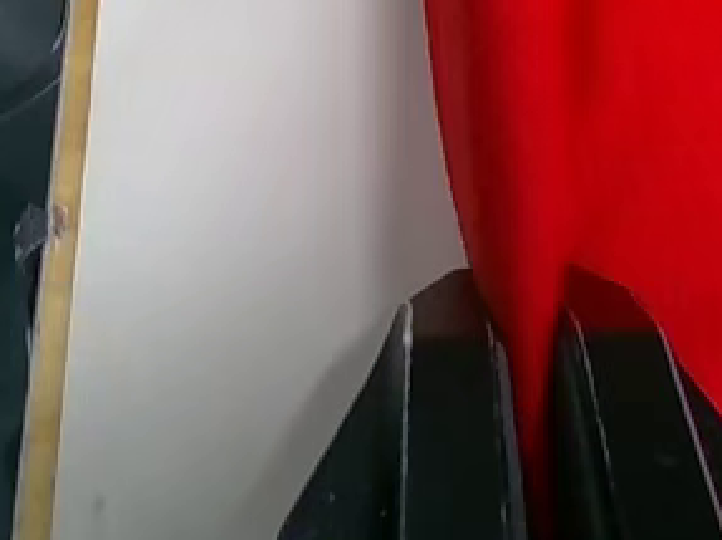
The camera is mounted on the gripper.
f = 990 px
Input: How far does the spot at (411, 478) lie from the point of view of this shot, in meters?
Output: roughly 0.066 meters
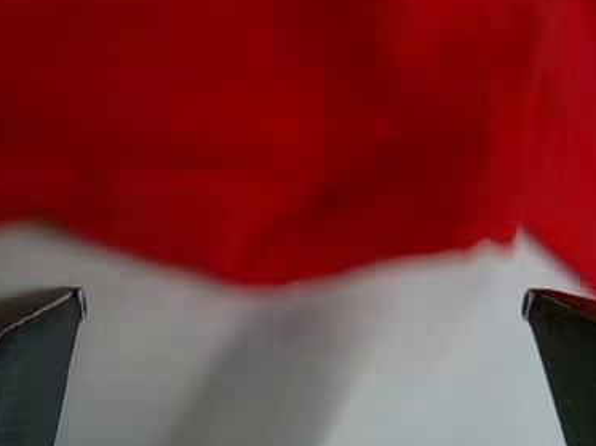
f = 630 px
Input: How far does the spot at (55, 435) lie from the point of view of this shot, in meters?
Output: roughly 0.087 meters
